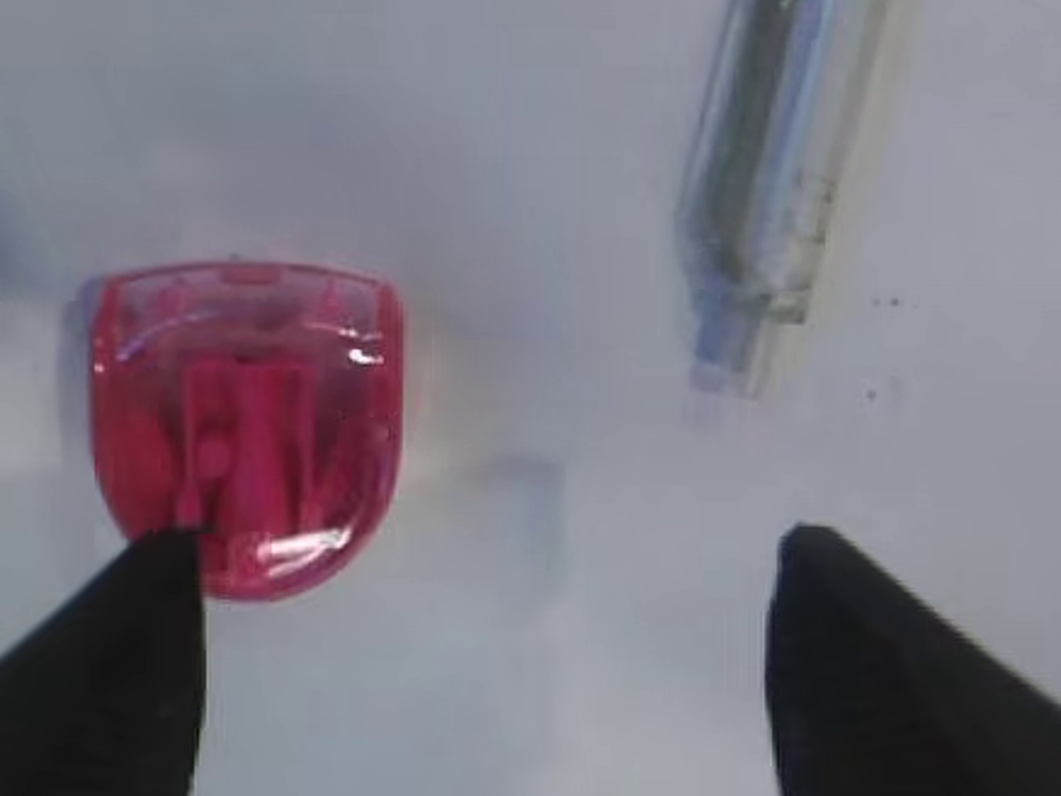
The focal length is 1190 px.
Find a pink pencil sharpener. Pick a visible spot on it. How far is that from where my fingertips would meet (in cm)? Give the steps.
Where the fingertips would meet: at (489, 616), depth ≈ 12.0 cm
Pink pencil sharpener: at (244, 423), depth ≈ 14.1 cm
Forward = object depth − fingertip depth = 14.1 − 12.0 = 2.1 cm
Right of the fingertips ≈ -2.9 cm
Down from the fingertips ≈ -1.7 cm
Total distance = √(forward² + right² + down²) = √(2.1² + (-2.9)² + (-1.7)²) = 4.0 cm
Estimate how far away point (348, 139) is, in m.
0.147
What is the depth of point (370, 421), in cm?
14.4
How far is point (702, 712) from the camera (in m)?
0.173
